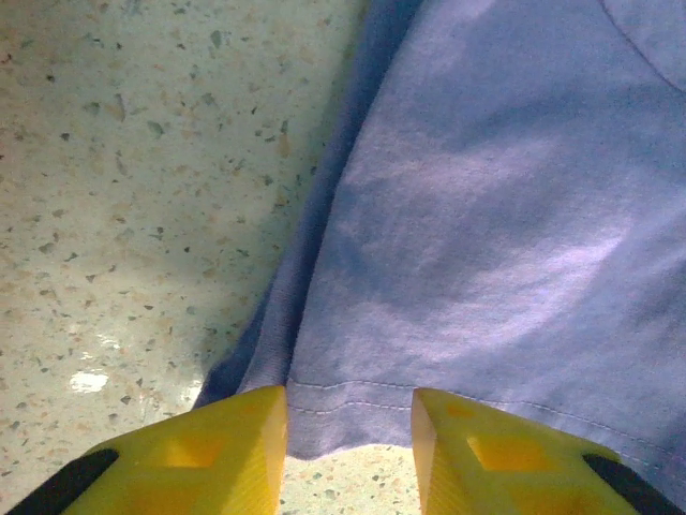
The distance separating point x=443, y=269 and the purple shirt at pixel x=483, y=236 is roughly 14 mm.
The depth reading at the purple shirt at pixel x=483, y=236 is 115 mm.
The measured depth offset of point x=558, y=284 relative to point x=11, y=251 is 20 mm.
